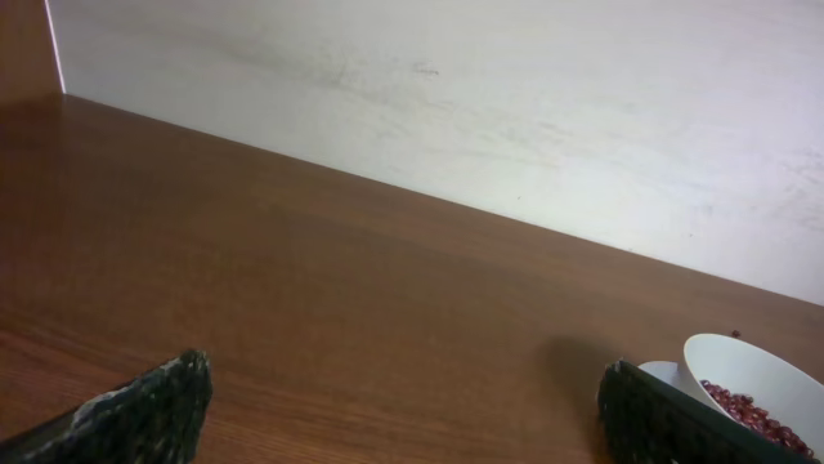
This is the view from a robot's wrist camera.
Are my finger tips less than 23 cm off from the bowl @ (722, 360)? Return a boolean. false
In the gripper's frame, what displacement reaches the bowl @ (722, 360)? 24.4 cm right, then 16.1 cm down, then 17.8 cm forward
